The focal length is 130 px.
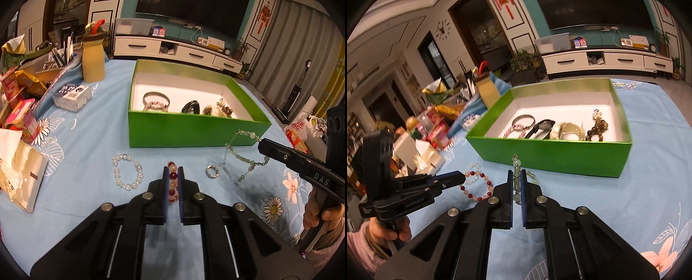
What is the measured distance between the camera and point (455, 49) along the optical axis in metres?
2.14

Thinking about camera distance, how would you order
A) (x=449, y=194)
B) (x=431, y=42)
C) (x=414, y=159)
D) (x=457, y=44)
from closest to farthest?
(x=449, y=194)
(x=414, y=159)
(x=457, y=44)
(x=431, y=42)

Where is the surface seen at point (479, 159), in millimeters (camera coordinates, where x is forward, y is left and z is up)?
(301, 89, -46)

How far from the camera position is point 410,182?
143 millimetres

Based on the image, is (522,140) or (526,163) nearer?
(522,140)

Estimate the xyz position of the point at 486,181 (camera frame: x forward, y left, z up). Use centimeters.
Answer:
(23.4, 5.8, -7.7)

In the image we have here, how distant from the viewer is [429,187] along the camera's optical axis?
0.440 ft

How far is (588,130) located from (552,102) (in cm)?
14.9

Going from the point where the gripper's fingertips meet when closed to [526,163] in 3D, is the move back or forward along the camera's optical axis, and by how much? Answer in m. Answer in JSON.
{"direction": "forward", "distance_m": 0.092}

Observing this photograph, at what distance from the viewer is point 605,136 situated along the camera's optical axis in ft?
0.69

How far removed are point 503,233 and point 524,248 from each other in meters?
0.04

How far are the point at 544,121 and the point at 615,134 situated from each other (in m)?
0.15

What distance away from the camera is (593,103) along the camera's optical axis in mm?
286

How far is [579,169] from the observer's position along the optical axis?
0.17 meters

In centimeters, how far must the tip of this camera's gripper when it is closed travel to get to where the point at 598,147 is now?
9.4

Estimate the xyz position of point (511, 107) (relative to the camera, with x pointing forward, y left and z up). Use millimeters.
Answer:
(377, 18, 95)

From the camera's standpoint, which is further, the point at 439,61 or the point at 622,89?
the point at 439,61

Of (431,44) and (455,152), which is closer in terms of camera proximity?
(455,152)

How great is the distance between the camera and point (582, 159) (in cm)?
15.6

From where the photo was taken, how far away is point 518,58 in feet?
5.68

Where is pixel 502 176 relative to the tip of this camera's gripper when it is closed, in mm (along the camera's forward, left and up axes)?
(111, 29, -31)

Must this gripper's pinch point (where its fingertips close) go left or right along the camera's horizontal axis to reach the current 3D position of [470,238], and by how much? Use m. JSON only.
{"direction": "left", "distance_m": 0.021}

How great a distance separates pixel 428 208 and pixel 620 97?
57.5 centimetres

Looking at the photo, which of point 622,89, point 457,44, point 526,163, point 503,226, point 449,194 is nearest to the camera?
point 503,226

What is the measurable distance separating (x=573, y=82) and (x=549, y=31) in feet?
6.19

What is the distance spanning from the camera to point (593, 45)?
130.4 centimetres

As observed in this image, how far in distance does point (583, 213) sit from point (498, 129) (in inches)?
11.73
